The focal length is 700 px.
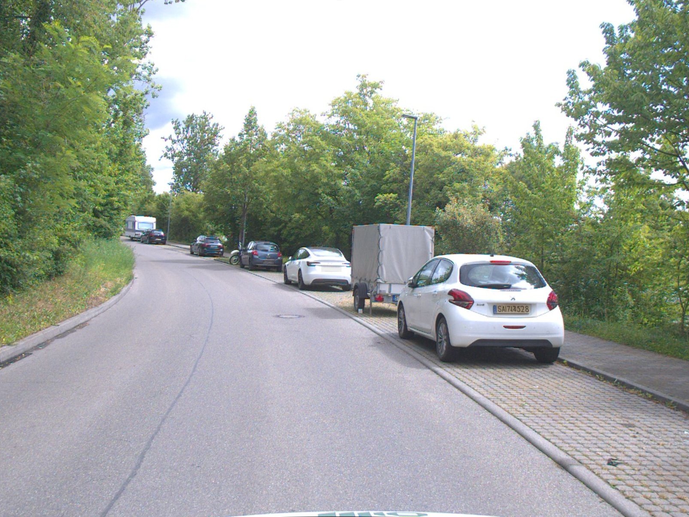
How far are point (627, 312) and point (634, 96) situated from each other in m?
5.92

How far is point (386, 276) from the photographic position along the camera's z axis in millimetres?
15804

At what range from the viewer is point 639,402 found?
7.35m

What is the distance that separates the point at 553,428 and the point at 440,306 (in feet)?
13.5

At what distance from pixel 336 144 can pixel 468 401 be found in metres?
30.4

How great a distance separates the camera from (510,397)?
24.3 ft

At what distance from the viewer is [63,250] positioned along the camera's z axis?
15.7m

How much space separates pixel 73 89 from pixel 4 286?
140 inches

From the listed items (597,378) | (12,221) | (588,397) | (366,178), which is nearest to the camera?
(588,397)

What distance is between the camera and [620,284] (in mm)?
15961

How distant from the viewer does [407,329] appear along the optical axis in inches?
482

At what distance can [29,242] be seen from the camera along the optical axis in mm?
12202

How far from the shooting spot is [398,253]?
51.9ft

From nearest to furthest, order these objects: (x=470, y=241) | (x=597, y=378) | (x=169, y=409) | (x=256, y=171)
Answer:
(x=169, y=409) → (x=597, y=378) → (x=470, y=241) → (x=256, y=171)

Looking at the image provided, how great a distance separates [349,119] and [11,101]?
25.5 metres

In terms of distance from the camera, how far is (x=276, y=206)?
45.6 metres

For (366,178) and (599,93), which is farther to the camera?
(366,178)

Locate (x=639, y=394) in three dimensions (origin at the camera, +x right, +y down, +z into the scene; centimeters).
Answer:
(328, 144, 778)

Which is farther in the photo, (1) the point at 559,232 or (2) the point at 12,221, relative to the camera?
(1) the point at 559,232

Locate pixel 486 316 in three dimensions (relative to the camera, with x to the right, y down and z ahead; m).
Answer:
(1.90, 0.74, 9.33)

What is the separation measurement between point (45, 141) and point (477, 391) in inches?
350

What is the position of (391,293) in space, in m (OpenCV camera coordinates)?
(1.07, 0.76, 15.86)

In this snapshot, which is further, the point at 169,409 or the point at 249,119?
the point at 249,119
